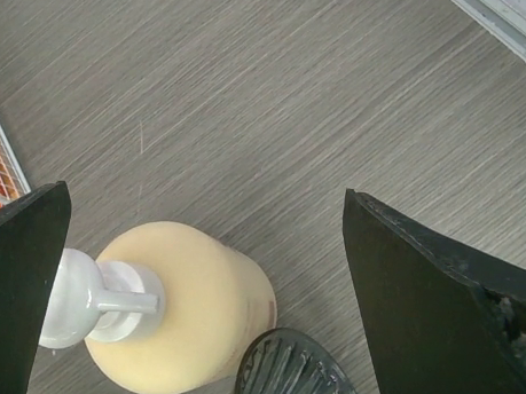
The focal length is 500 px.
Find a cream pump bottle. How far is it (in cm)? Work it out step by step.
Pixel: (167, 332)
Edge pixels: (119, 385), (199, 230)
Size in pixels = √((199 − 119)² + (385 − 230)²) = 174 px
Actual size ≈ 7.3 cm
Depth = focal length × actual size / size in pixels = 500 × 7.3 / 174 = 21.0 cm
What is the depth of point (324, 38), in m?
0.36
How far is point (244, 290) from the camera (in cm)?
23.2
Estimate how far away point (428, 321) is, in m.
0.09
